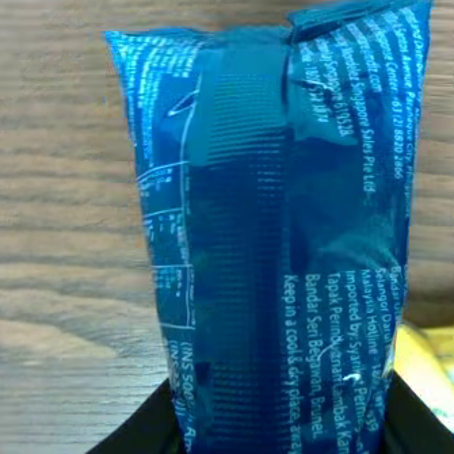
Question: How far must the end effector travel sideways and vertically to aim directly at the blue packet at column 279, row 237? Use inches.
Answer: right 0.0 and up 1.7

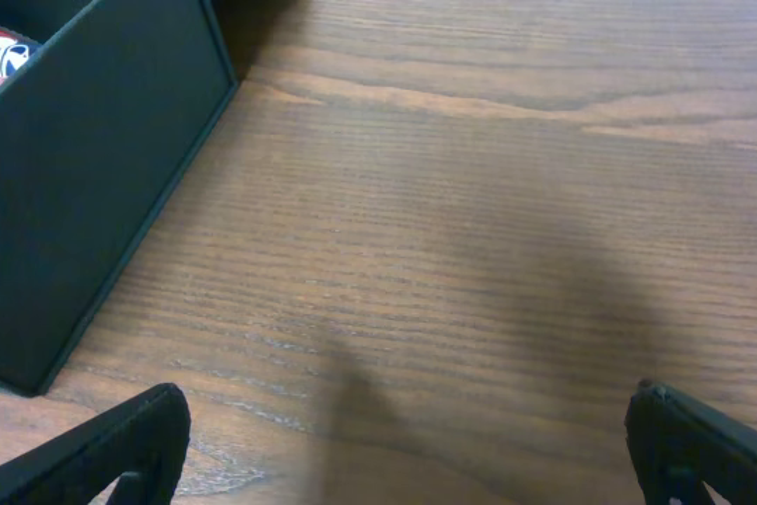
Question: How far must the end effector travel sideways and vertically to aim directly at the container at column 86, row 183? Use inches.
Answer: left 4.6 and up 1.0

